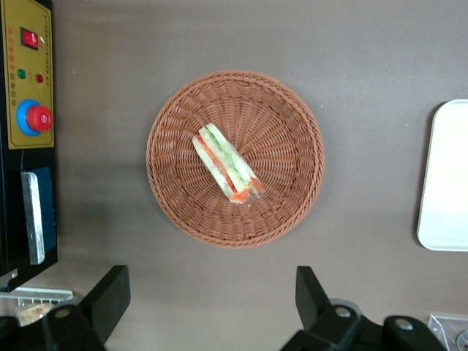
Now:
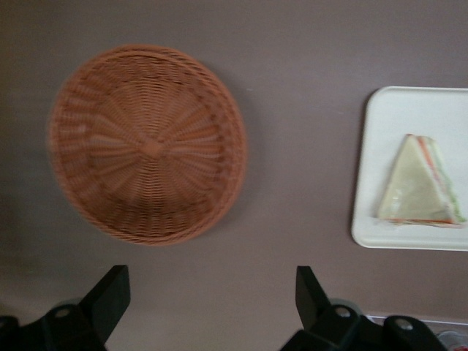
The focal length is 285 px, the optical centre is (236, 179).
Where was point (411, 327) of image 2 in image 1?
on the gripper
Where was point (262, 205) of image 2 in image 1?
[331, 210]
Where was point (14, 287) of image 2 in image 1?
hidden
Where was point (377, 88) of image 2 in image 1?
[443, 102]
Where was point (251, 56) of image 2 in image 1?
[324, 76]
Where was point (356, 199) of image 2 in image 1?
[421, 205]
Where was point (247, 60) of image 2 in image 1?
[320, 79]
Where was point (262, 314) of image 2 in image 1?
hidden
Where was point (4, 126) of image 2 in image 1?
[102, 143]
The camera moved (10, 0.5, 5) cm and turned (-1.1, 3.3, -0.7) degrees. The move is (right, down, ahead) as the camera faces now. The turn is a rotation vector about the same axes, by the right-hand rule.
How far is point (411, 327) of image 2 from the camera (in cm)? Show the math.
Match in image 1: it moves with the camera, so can't triangulate
Depth by eye ≈ 9.2 cm
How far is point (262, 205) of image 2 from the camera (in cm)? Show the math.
Match in image 1: (331, 210)
Lens distortion: small
With the camera's turn undone = (331, 210) rotated by (1.1, -3.3, 0.7) degrees = (313, 205)
Shift in x = 313 − 262 = 51 px
Pixels from centre = 313 − 236 = 77 px
Depth = (focal length × move right − pixels from centre × move ahead) / shift = (285 × 10 − 77 × 5) / 51 = (2850 − 385) / 51 = 2465 / 51 = 48.3 cm
